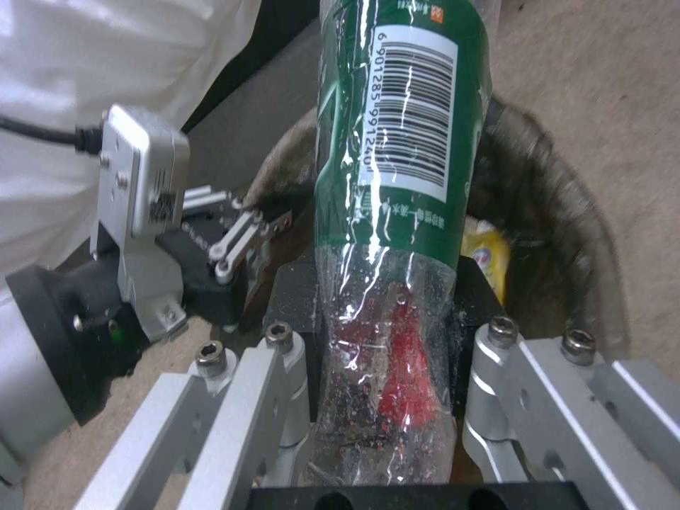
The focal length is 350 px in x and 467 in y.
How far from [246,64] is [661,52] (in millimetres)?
697

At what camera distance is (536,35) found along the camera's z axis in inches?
25.84

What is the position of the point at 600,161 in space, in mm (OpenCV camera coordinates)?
(402, -107, 527)

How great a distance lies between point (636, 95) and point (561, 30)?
0.169 m

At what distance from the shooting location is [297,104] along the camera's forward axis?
2.249 ft

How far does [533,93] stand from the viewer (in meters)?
0.613

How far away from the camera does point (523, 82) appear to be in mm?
628

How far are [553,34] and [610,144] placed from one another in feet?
0.712

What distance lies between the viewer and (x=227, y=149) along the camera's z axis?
2.358ft

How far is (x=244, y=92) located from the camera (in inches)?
25.84

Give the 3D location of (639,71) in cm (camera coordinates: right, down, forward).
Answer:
(48.9, -22.3, 55.7)

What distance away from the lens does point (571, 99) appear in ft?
1.910

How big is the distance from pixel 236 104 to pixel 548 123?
1.857 ft

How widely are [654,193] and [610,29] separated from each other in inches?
10.52

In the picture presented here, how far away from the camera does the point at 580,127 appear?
0.558 meters

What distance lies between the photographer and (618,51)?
584 mm

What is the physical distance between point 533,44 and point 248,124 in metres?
0.566

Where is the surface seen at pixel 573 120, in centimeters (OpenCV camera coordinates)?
(38.7, -16.7, 56.7)
